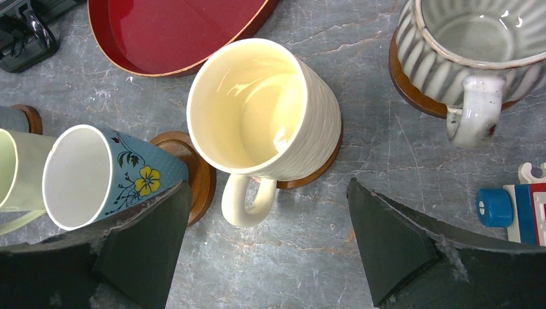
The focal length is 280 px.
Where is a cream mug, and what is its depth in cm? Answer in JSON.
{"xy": [264, 109], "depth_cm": 26.1}
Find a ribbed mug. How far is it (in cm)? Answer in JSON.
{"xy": [463, 45], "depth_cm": 21.3}
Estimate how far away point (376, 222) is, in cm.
10.8
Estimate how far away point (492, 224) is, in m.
0.187
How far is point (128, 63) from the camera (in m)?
0.355
